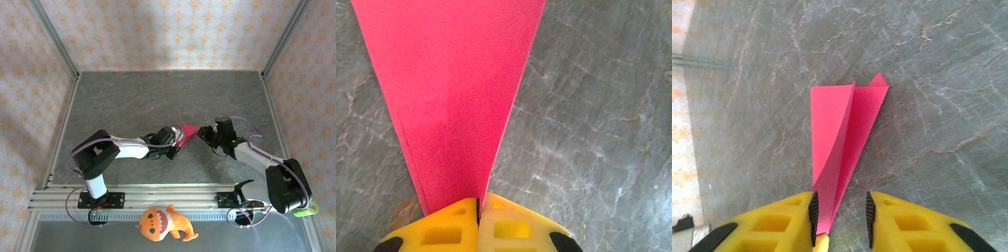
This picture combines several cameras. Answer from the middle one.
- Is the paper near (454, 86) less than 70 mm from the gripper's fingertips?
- yes
